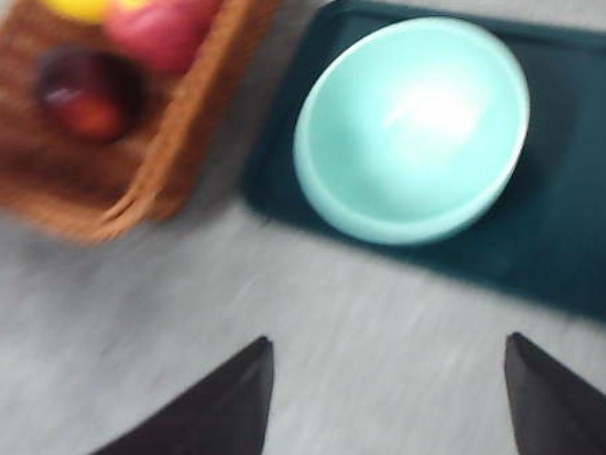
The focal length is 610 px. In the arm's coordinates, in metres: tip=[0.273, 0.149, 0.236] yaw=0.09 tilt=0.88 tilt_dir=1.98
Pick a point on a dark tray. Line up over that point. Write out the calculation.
Dark tray: pixel (595, 230)
Where the gripper would land: (537, 445)
Offset right in the picture ≈ 0.042 m
Offset up in the picture ≈ 0.105 m
Picture right, in the arm's axes = (cos(yaw), sin(yaw)) = (cos(0.09), sin(0.09)) = (0.996, 0.090)
Picture up, in the arm's axes = (-sin(yaw), cos(yaw)) = (-0.090, 0.996)
Move = offset right * picture right + offset up * picture up = 0.042 * (0.996, 0.090) + 0.105 * (-0.090, 0.996) = (0.032, 0.108) m
Target = tip + move = (0.273, 0.149) + (0.032, 0.108) = (0.305, 0.257) m
Length of the move = sqrt(0.032^2 + 0.108^2) = 0.113 m
Lined up to begin with (within 0.02 m)? 0.113 >= 0.02, so no
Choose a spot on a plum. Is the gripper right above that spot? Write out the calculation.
Plum: pixel (89, 89)
Where the gripper would land: (537, 445)
Offset right in the picture ≈ -0.250 m
Offset up in the picture ≈ 0.210 m
Picture right, in the arm's axes = (cos(yaw), sin(yaw)) = (cos(0.09), sin(0.09)) = (0.996, 0.090)
Picture up, in the arm's axes = (-sin(yaw), cos(yaw)) = (-0.090, 0.996)
Move = offset right * picture right + offset up * picture up = -0.250 * (0.996, 0.090) + 0.210 * (-0.090, 0.996) = (-0.268, 0.187) m
Target = tip + move = (0.273, 0.149) + (-0.268, 0.187) = (0.005, 0.336) m
Length of the move = sqrt((-0.268)^2 + 0.187^2) = 0.327 m
Lined up (within 0.02 m)? 0.327 >= 0.02, so no
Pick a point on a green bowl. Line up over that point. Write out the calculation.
Green bowl: pixel (410, 134)
Where the gripper would land: (537, 445)
Offset right in the picture ≈ -0.056 m
Offset up in the picture ≈ 0.176 m
Picture right, in the arm's axes = (cos(yaw), sin(yaw)) = (cos(0.09), sin(0.09)) = (0.996, 0.090)
Picture up, in the arm's axes = (-sin(yaw), cos(yaw)) = (-0.090, 0.996)
Move = offset right * picture right + offset up * picture up = -0.056 * (0.996, 0.090) + 0.176 * (-0.090, 0.996) = (-0.072, 0.170) m
Target = tip + move = (0.273, 0.149) + (-0.072, 0.170) = (0.201, 0.319) m
Length of the move = sqrt((-0.072)^2 + 0.170^2) = 0.185 m
Lined up to begin with (within 0.02 m)? 0.185 >= 0.02, so no
